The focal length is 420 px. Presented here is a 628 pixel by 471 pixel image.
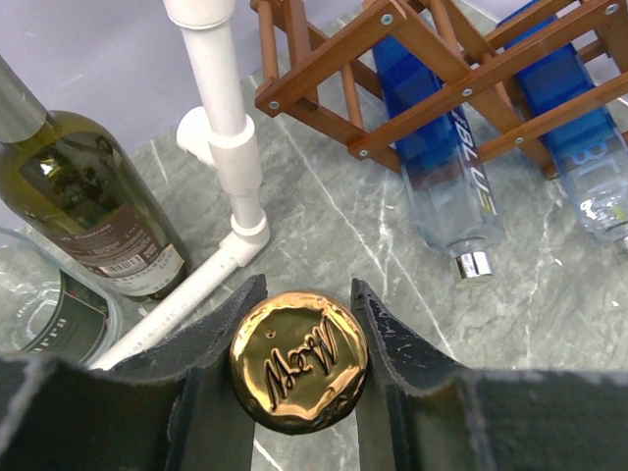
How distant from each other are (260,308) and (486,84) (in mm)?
309

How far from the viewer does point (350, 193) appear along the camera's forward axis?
473 mm

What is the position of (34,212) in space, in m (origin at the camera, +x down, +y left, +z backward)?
(-0.014, 0.165, -0.254)

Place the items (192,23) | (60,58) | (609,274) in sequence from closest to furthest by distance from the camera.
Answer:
(192,23), (60,58), (609,274)

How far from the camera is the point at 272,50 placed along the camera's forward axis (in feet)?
1.135

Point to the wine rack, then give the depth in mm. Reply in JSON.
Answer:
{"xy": [327, 58], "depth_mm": 292}

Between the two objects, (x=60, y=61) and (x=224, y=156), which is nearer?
(x=224, y=156)

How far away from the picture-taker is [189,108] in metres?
0.516

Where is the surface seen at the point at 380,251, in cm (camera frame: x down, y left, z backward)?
(1.7, -7.0, -44.3)

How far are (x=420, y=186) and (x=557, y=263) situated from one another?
18.6 centimetres

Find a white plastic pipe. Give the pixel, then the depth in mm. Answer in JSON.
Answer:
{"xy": [223, 109], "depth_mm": 261}

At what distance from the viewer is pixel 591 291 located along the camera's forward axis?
423 millimetres

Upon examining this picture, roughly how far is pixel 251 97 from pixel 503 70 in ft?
1.025

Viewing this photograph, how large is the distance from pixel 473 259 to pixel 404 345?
0.285 m

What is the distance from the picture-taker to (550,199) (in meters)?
0.472

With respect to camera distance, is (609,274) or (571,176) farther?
(609,274)

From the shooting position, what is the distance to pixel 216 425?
0.073m

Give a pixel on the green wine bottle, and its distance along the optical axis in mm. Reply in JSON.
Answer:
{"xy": [82, 187], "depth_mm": 257}

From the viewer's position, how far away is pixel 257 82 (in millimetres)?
543

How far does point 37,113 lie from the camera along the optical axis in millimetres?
224
